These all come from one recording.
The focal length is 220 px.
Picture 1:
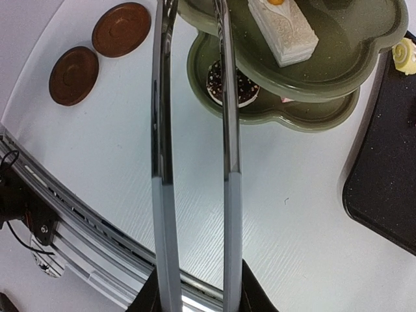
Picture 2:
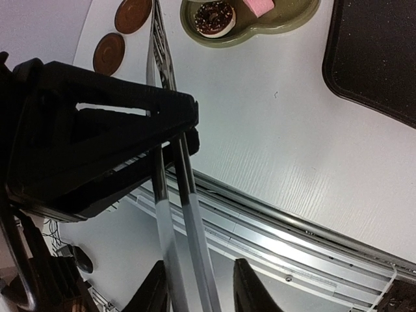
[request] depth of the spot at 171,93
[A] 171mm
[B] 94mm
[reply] B
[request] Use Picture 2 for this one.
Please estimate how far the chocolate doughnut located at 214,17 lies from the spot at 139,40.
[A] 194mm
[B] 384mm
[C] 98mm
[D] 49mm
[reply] A
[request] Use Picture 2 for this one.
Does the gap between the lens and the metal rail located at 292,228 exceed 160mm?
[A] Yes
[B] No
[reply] A
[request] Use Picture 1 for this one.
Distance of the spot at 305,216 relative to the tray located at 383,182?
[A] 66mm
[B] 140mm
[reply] B
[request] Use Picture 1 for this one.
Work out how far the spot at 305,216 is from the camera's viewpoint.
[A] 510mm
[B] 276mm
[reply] B
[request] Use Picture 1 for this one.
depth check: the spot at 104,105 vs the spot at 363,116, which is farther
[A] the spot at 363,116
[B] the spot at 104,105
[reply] B
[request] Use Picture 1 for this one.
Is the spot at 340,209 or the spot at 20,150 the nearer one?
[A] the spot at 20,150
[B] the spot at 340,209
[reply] B
